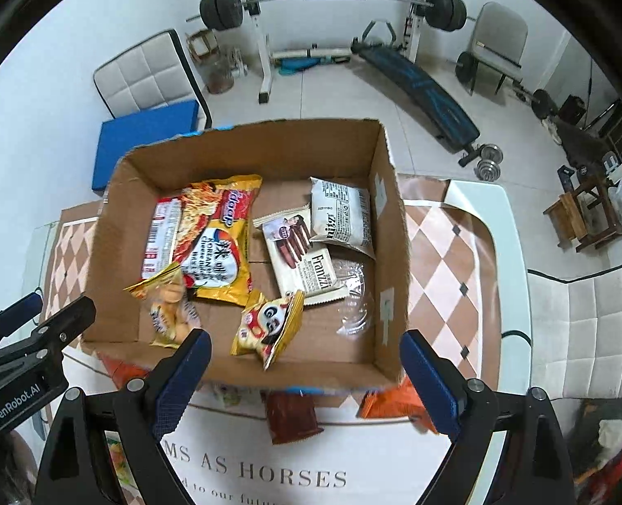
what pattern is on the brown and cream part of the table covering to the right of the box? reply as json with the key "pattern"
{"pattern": "diamonds"}

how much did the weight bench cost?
can't tell from the photo

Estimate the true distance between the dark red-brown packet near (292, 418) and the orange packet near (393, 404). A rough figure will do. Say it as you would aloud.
one hundred eighteen millimetres

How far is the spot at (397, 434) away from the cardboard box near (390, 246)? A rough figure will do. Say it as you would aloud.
two hundred thirty-two millimetres

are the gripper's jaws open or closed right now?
open

